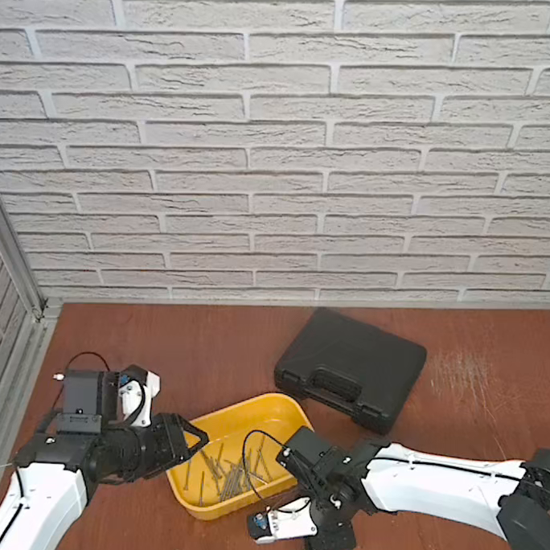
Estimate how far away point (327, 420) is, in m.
1.05
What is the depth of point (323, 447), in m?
0.75
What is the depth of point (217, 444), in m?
1.01
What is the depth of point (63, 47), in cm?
87.0
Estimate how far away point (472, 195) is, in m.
1.07
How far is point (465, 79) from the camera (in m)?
0.90
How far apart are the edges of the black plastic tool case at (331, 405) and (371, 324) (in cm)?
18.4
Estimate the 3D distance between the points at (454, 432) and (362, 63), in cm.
63.5
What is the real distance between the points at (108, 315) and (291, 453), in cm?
64.3
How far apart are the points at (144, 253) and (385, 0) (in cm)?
62.3
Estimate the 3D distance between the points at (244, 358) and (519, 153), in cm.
61.5
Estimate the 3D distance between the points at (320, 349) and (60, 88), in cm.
61.1
